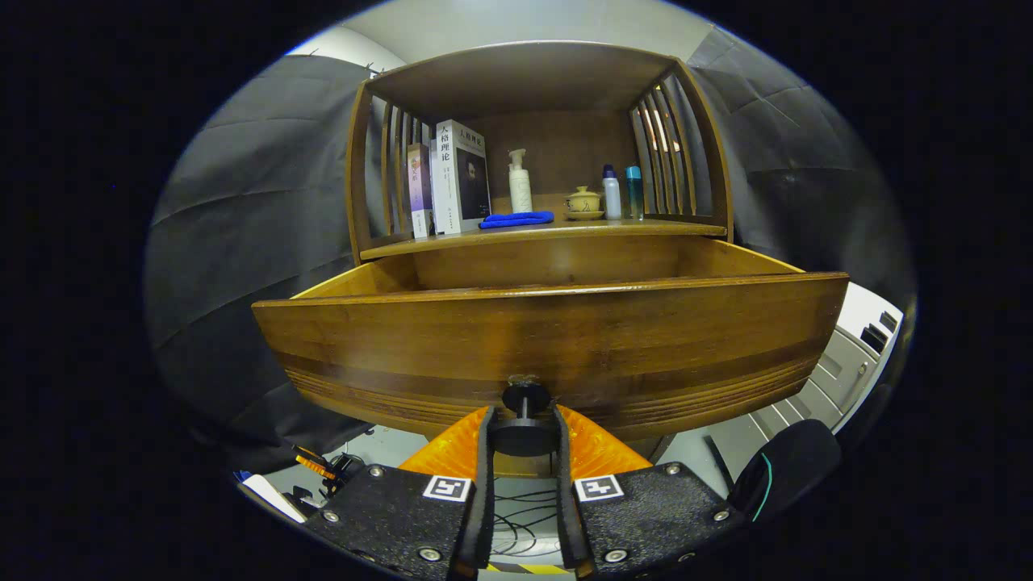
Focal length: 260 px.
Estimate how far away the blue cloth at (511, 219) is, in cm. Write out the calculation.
Physical size ≈ 14.6 cm
Edge pixels: (480, 222), (554, 216)
Size in pixels = √((554 - 480)² + (222 - 216)²) = 74 px
Depth = focal length × physical size / size in pixels = 260 × 14.6 / 74 = 51.3 cm
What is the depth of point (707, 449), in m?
0.57
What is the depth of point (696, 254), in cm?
32.8
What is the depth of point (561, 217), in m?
0.63
